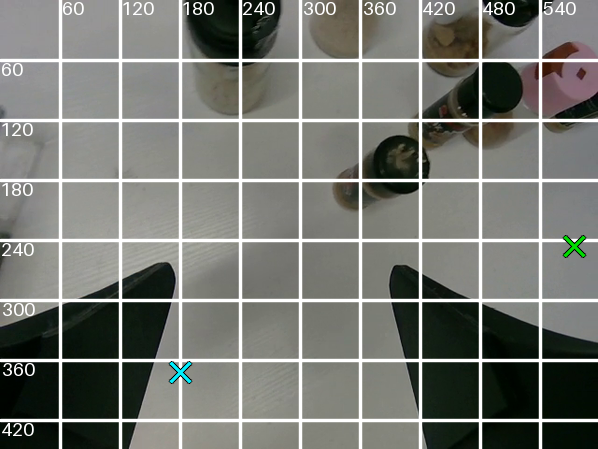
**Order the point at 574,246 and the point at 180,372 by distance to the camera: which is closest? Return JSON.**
{"estimate": "point at 180,372"}

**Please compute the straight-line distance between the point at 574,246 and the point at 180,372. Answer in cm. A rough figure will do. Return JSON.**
{"estimate_cm": 42}

